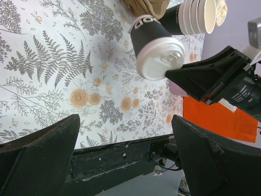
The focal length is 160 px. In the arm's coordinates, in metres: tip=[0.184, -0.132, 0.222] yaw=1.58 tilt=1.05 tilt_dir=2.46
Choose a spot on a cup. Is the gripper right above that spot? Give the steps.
Cup: at (153, 45)
Where the gripper would land: (41, 97)
Gap right in the picture ≈ 0.114 m
Gap up in the picture ≈ 0.087 m
Picture right, in the arm's axes = (cos(yaw), sin(yaw)) = (cos(1.58), sin(1.58)) = (-0.009, 1.000)
Picture up, in the arm's axes = (-sin(yaw), cos(yaw)) = (-1.000, -0.009)
Move = gap right · picture right + gap up · picture up = 0.114 · (-0.009, 1.000) + 0.087 · (-1.000, -0.009) = (-0.088, 0.113) m
Target = tip + move = (0.184, -0.132) + (-0.088, 0.113) = (0.096, -0.019) m
Distance to move = √((-0.088)² + 0.113²) = 0.143 m
Lined up (within 0.02 m)? 0.143 ≥ 0.02, so no
